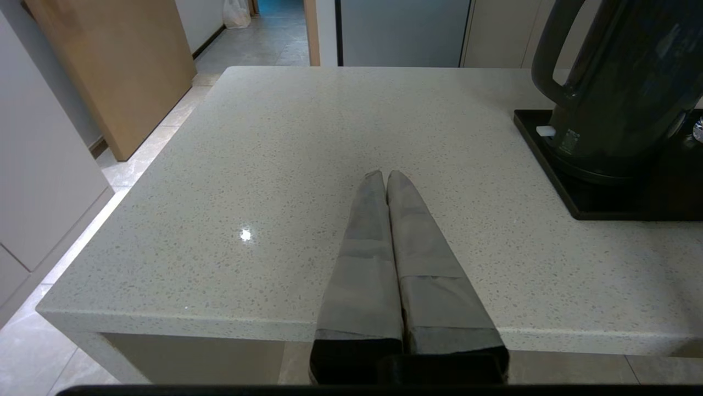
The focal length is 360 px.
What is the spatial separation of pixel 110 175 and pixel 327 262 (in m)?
2.154

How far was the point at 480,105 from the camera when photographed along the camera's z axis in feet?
2.106

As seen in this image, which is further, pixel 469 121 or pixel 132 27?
pixel 132 27

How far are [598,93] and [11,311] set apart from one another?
78.70 inches

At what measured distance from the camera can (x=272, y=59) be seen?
132.55 inches

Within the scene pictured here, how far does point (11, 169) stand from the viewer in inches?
53.30

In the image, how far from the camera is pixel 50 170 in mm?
1510

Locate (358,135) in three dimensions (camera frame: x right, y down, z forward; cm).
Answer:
(1.1, -11.0, 57.2)

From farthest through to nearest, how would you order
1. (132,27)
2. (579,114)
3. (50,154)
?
(132,27), (50,154), (579,114)

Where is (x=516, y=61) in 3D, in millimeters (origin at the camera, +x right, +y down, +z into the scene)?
(802, -690, 1713)

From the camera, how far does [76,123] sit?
1.869 m

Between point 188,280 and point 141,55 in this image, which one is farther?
point 141,55

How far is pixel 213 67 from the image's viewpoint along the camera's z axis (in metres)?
3.301

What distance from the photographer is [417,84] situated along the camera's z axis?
28.00 inches

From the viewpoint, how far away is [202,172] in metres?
0.498

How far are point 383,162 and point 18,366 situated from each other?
1.559m

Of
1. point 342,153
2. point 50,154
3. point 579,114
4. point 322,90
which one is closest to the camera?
point 579,114

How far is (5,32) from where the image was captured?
1283 mm

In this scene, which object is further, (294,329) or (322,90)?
(322,90)

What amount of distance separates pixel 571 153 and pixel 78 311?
1.970 ft

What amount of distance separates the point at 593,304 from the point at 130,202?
1.782 ft

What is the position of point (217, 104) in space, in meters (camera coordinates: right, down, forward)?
(-0.248, -0.182, 0.651)

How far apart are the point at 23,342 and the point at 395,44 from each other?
2069 millimetres
